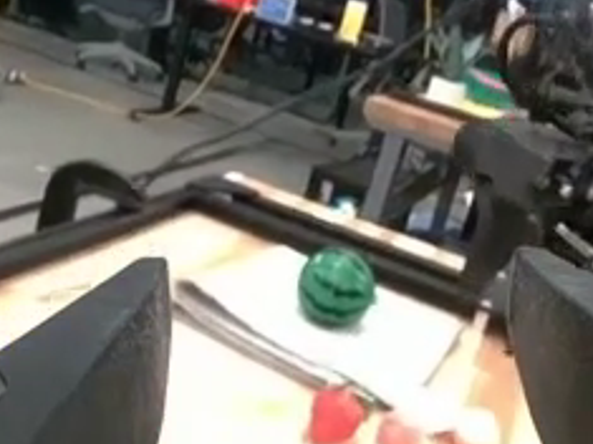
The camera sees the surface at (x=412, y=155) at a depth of 2.12 m.
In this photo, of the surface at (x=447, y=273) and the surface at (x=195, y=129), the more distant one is the surface at (x=195, y=129).
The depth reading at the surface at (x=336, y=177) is 2.67 m.
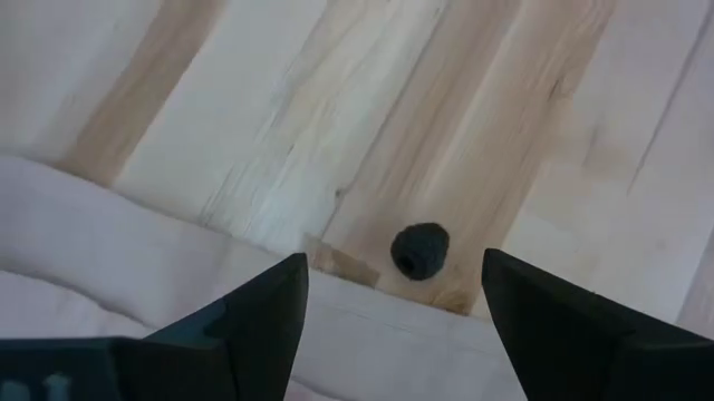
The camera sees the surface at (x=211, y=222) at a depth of 0.17 m.
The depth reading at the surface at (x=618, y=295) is 0.17 m.
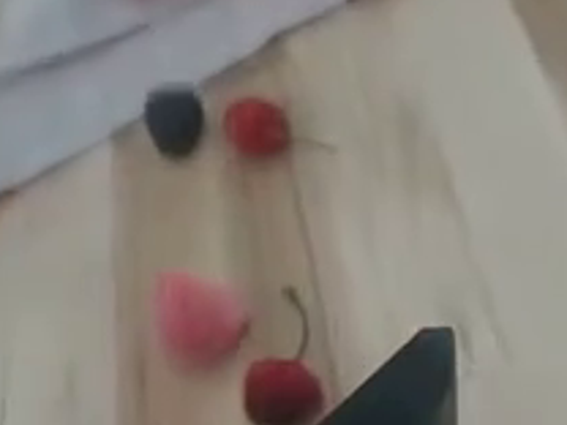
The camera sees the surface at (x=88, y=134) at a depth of 0.40 m.
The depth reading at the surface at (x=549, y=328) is 0.26 m.
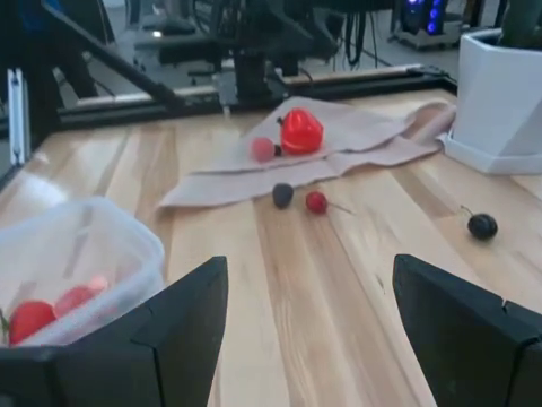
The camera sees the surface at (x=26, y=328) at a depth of 0.26 m.
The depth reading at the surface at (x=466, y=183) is 0.43 m.
